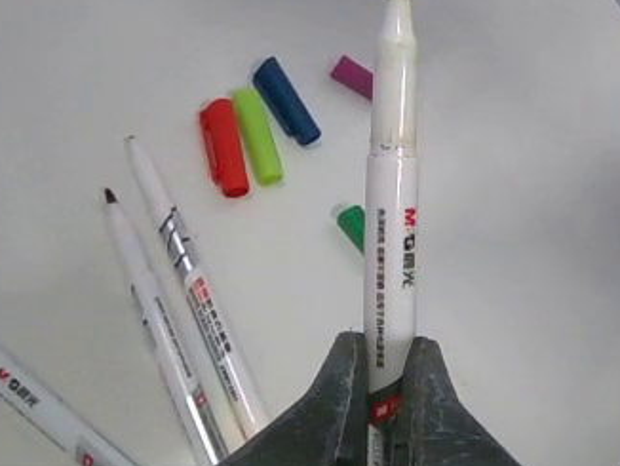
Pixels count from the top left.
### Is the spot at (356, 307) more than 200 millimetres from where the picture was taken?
yes

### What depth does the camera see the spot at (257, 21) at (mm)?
Roughly 365 millimetres.

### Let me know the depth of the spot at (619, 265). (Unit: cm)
Roughly 43.4 centimetres.

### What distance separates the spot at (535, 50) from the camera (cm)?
Close to 48.9 centimetres.

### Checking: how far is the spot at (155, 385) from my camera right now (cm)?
26.1 centimetres or so.

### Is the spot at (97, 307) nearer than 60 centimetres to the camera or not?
yes

